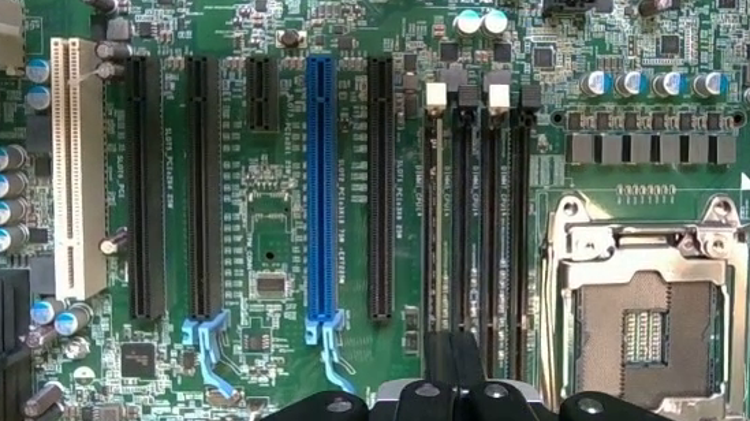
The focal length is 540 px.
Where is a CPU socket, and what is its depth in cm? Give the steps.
Location: (652, 306)
Edges: (556, 320), (747, 317)
Span in the image = √((747 - 556)² + (320 - 317)²) = 191 px
Actual span ≈ 7.2 cm
Distance from the camera = focal length × actual span / span in the image = 540 × 7.2 / 191 = 20.4 cm
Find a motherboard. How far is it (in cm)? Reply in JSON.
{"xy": [282, 159], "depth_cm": 19.1}
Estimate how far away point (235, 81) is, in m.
0.19
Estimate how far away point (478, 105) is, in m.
0.19
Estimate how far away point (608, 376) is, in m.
0.19
